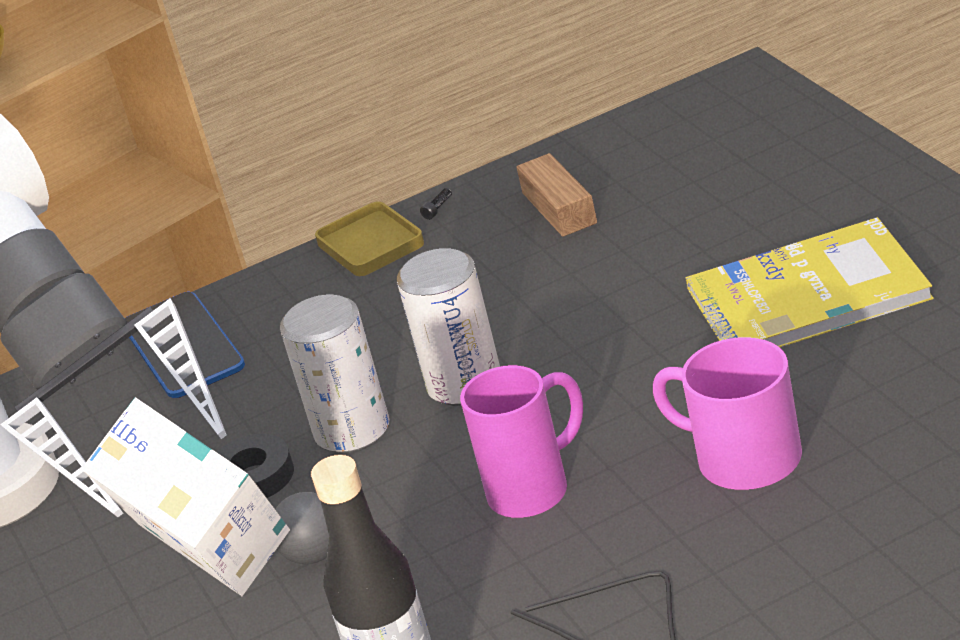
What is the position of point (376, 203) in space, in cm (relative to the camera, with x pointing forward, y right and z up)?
(221.3, -10.1, 11.4)

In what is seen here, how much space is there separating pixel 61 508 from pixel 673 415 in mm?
529

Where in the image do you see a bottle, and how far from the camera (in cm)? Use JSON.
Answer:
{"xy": [363, 563], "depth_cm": 151.9}

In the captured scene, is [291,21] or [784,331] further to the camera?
[291,21]

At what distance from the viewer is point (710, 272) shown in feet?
6.532

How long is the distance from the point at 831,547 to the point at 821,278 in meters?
0.336

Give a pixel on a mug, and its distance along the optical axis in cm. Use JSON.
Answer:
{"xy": [742, 426], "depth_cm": 172.4}

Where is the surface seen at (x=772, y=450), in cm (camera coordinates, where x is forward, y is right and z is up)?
(174.2, 22.4, -10.0)

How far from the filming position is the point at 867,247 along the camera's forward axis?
1972mm

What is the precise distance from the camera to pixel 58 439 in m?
1.618

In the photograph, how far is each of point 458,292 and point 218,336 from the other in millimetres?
312

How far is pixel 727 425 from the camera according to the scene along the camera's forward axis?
5.663 feet

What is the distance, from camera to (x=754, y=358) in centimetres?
178.0

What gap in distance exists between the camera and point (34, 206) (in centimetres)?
169.0

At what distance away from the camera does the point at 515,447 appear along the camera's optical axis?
1.749 m

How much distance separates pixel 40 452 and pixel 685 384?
48.9 centimetres

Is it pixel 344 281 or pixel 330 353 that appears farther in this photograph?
pixel 344 281

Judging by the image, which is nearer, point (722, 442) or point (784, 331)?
point (722, 442)

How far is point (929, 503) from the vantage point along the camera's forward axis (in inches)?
66.98
